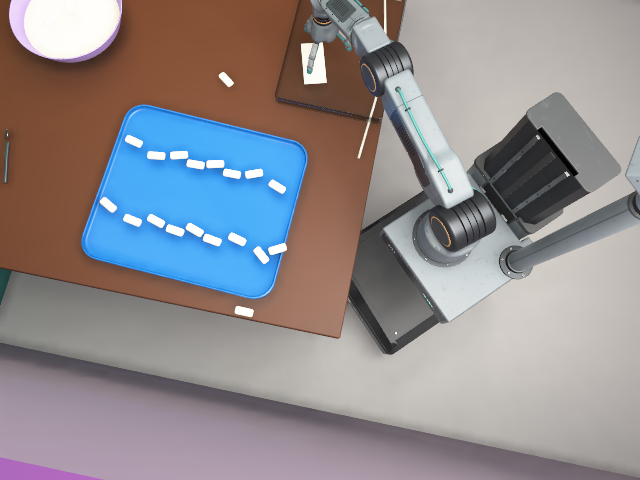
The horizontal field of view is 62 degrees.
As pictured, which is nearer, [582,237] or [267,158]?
[582,237]

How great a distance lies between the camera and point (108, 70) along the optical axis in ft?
5.516

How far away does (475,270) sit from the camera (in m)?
1.386

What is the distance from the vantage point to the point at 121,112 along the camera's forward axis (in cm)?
165.2

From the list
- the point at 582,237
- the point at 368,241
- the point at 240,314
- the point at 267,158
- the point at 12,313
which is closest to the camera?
the point at 582,237

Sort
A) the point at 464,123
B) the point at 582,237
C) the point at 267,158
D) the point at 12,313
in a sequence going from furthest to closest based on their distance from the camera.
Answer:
the point at 464,123 > the point at 12,313 > the point at 267,158 > the point at 582,237

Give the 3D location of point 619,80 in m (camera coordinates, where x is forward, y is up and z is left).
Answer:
(2.544, 0.768, -1.442)

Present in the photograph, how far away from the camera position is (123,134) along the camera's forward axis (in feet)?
5.338

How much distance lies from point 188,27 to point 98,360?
1.381m

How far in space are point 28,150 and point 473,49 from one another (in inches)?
78.59

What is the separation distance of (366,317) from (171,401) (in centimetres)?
83.8

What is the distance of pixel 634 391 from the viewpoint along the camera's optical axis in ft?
7.324

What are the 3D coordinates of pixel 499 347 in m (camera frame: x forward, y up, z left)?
(2.258, -0.459, -0.767)

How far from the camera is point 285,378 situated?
7.243ft

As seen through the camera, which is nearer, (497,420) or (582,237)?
(582,237)

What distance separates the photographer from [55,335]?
2221mm

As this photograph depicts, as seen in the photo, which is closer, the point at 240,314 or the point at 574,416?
the point at 240,314

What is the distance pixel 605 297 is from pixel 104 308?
7.119 ft

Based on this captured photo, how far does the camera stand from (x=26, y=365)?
5.402ft

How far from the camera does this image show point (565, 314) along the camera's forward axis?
2295 millimetres

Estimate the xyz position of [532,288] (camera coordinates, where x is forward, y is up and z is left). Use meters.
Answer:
(2.316, -0.213, -0.931)

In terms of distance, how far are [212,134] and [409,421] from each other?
139.7 centimetres

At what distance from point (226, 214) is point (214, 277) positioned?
0.631 ft
